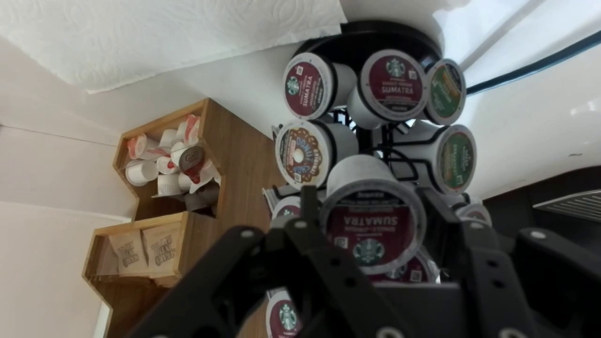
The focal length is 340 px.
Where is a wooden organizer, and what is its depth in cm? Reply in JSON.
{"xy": [238, 148], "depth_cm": 41.1}
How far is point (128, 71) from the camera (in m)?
0.33
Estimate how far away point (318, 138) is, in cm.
22.6
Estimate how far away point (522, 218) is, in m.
0.60
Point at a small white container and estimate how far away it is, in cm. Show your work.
Pixel: (320, 80)
Edge pixels: (283, 77), (346, 100)
Apparent size = sqrt((346 - 283)**2 + (100 - 77)**2) = 67 px
Real size ~ 5.4 cm
Depth = focal length * real size / apparent size = 340 * 5.4 / 67 = 27.4 cm
